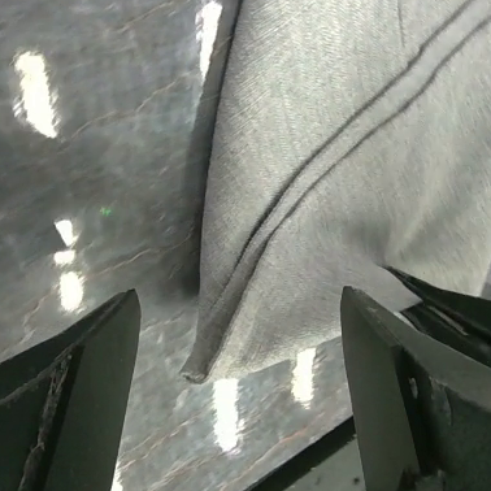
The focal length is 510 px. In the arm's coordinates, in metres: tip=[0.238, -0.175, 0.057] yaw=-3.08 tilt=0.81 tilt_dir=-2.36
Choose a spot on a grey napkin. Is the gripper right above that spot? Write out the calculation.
Grey napkin: pixel (398, 50)
Going straight down, the gripper lands at: (153, 249)
Offset right in the picture: about 0.128 m
Offset up in the picture: about 0.066 m
Picture right, in the arm's axes = (cos(yaw), sin(yaw)) = (cos(-3.08), sin(-3.08)) = (-0.998, -0.062)
Picture up, in the arm's axes = (-sin(yaw), cos(yaw)) = (0.062, -0.998)
Move = offset right * picture right + offset up * picture up = 0.128 * (-0.998, -0.062) + 0.066 * (0.062, -0.998) = (-0.124, -0.074) m
Target = tip + move = (0.238, -0.175) + (-0.124, -0.074) = (0.114, -0.249) m
Length of the move = sqrt((-0.124)^2 + (-0.074)^2) = 0.144 m
Lined up (within 0.02 m)? 0.144 >= 0.02, so no
